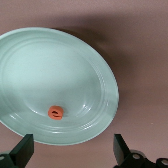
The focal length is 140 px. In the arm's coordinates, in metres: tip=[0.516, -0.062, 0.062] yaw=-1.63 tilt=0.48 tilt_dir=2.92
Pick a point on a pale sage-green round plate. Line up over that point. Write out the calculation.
Pale sage-green round plate: at (1, 63)
Going straight down, the gripper lands at: (79, 103)
Error right in the picture ~ -0.107 m
Error up in the picture ~ 0.069 m
Picture right, in the arm's axes = (cos(yaw), sin(yaw)) = (cos(-1.63), sin(-1.63)) = (-0.059, -0.998)
Picture up, in the arm's axes = (-sin(yaw), cos(yaw)) = (0.998, -0.059)
Move = error right * picture right + error up * picture up = -0.107 * (-0.059, -0.998) + 0.069 * (0.998, -0.059) = (0.075, 0.103) m
Target = tip + move = (0.516, -0.062) + (0.075, 0.103) = (0.591, 0.041) m
Length of the move = sqrt(0.075**2 + 0.103**2) = 0.127 m
Already lined up (within 0.02 m)? 0.127 >= 0.02, so no
